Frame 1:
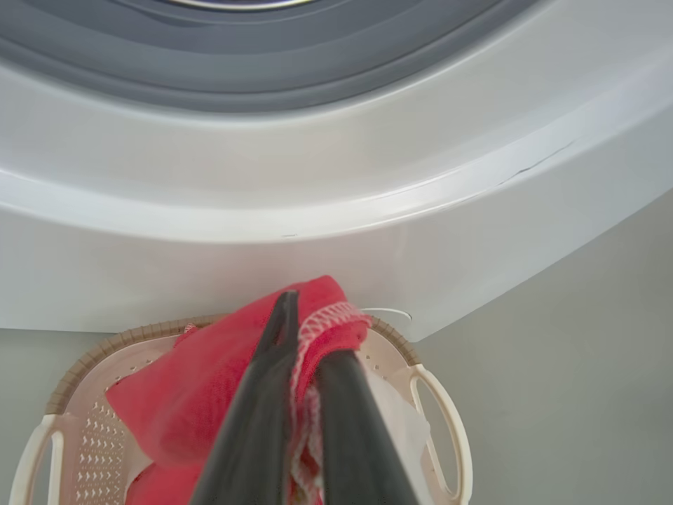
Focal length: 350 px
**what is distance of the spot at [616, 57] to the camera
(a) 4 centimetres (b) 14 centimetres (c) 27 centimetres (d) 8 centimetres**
b

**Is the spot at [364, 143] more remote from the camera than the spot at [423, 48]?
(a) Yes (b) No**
a

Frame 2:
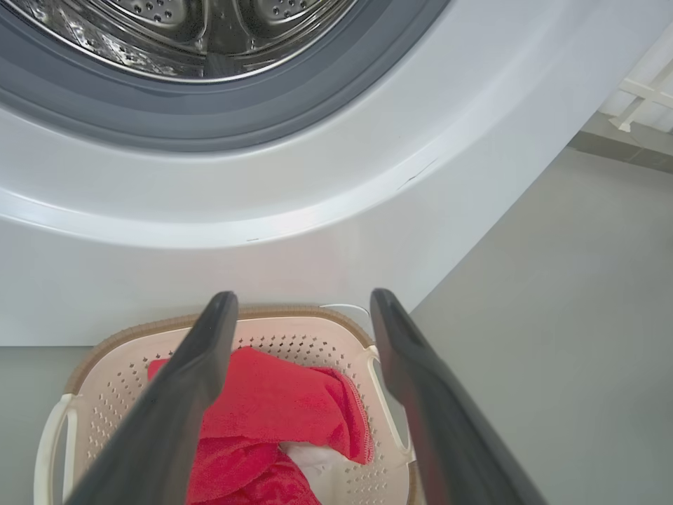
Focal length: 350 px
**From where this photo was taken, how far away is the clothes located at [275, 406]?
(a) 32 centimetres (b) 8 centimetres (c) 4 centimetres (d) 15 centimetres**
a

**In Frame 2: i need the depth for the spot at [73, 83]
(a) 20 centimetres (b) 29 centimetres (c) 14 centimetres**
a

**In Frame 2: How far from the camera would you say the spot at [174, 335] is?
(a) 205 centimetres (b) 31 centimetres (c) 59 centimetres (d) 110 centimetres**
b

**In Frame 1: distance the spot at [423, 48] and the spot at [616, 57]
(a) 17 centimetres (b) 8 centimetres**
b

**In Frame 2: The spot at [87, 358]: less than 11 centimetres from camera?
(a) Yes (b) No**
b

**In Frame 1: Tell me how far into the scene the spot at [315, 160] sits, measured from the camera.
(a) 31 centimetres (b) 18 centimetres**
b

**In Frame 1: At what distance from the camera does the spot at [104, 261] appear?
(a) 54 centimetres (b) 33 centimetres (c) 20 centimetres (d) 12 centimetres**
c

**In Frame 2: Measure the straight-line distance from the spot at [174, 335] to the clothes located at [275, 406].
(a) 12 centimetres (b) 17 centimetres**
a

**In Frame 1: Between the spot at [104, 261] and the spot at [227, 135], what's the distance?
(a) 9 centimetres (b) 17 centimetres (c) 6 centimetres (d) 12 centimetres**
d

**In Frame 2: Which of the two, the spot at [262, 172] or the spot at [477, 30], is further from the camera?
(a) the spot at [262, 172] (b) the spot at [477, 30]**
a

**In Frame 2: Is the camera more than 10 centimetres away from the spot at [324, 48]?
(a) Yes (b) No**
a

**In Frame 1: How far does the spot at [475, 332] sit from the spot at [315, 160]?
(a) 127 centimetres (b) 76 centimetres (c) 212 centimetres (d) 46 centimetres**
d

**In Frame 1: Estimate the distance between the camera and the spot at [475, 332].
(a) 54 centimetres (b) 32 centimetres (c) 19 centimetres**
a

